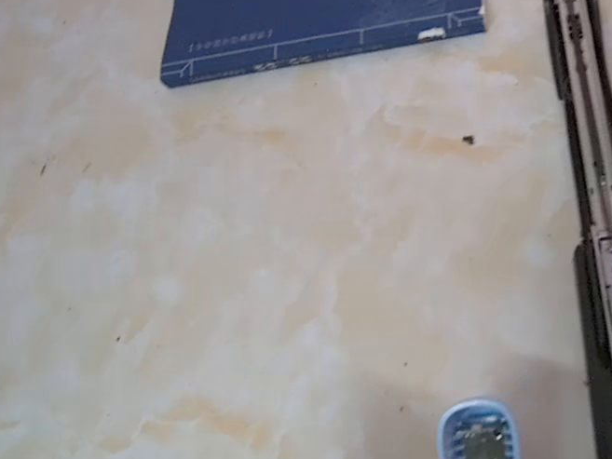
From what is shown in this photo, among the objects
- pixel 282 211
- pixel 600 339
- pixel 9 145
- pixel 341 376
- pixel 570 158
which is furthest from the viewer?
pixel 9 145

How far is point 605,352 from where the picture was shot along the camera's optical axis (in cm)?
21.9

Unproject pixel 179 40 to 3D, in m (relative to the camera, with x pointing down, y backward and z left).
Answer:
(-0.102, -0.394, 0.067)

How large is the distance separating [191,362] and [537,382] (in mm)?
153

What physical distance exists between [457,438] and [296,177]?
15.9 centimetres

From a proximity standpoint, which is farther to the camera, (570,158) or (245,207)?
(245,207)

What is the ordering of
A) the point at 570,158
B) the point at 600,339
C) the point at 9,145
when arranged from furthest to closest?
the point at 9,145 > the point at 570,158 > the point at 600,339

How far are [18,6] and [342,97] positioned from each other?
0.838 ft

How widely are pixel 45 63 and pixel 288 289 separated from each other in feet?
0.77

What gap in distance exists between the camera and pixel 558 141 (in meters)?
0.28

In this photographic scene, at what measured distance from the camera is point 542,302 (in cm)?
25.2

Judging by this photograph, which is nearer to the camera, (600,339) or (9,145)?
(600,339)

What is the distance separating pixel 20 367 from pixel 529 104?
0.856 ft

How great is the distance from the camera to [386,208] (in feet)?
0.99

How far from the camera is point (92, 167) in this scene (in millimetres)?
393

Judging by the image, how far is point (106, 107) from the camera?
410mm

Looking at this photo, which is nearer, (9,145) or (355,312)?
(355,312)

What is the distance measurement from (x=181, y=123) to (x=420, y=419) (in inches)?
8.18

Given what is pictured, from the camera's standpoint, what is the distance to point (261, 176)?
0.34m

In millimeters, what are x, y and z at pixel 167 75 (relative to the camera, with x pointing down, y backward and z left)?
(-81, -388, 71)

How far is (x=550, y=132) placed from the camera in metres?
0.28

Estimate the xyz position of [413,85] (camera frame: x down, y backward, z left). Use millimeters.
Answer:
(-71, -327, -55)

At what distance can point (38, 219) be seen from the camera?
15.39 inches
